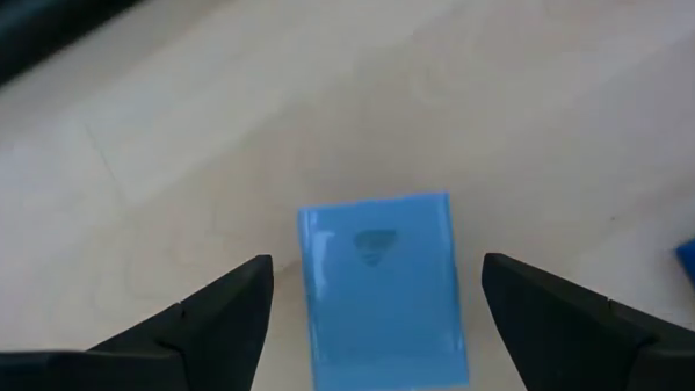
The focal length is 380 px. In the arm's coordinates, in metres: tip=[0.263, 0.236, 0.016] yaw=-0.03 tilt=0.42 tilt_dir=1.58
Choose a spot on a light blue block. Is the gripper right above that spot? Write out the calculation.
Light blue block: at (376, 243)
Going straight down, the gripper lands at: (376, 266)
Offset right in the image ≈ 0.000 m
Offset up in the image ≈ 0.007 m
Image right, in the arm's axes = (cos(yaw), sin(yaw)) = (cos(-0.03), sin(-0.03)) = (1.000, -0.030)
Image up, in the arm's axes = (-sin(yaw), cos(yaw)) = (0.030, 1.000)
Move = offset right × image right + offset up × image up = 0.000 × (1.000, -0.030) + 0.007 × (0.030, 1.000) = (0.000, 0.007) m
Target = tip + move = (0.263, 0.236) + (0.000, 0.007) = (0.263, 0.243) m
Distance to move = √(0.000² + 0.007²) = 0.007 m
Lined up (within 0.02 m)? 0.007 < 0.02, so yes
